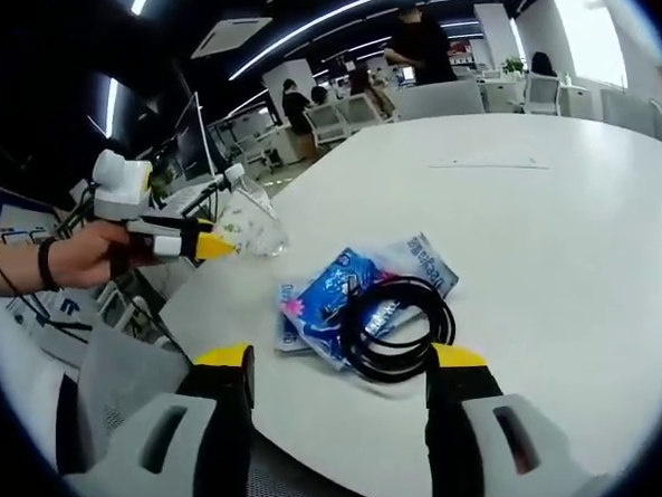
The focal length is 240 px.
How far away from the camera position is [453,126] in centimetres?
70.1

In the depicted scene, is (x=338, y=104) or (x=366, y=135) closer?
(x=366, y=135)

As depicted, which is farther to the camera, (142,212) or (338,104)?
(338,104)

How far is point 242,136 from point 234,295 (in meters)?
5.315

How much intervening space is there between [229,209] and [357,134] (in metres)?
0.951

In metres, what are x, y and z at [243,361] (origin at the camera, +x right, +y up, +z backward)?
(-0.037, -0.049, -0.088)

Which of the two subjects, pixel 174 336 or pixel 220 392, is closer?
pixel 220 392

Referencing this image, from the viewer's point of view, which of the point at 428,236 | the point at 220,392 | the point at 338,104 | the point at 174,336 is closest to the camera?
the point at 220,392

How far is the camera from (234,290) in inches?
15.40

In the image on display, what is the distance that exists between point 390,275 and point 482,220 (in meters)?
0.175

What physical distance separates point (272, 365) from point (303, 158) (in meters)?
4.201

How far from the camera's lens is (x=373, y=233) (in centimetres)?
37.5

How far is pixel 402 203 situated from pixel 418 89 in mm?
941

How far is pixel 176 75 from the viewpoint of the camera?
0.464 m

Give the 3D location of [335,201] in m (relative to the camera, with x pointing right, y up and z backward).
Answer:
(0.010, 0.105, -0.519)

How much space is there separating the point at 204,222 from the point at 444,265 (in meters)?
0.310

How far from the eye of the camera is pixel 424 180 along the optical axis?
0.453 m

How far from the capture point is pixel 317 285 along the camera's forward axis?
0.297m

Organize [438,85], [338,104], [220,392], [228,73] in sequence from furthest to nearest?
[228,73] → [338,104] → [438,85] → [220,392]

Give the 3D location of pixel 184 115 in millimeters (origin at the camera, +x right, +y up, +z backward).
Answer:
(-446, 399, -528)

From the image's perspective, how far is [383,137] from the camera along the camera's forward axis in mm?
843

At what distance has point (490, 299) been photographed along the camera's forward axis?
0.672 ft

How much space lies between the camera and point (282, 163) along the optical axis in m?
4.378
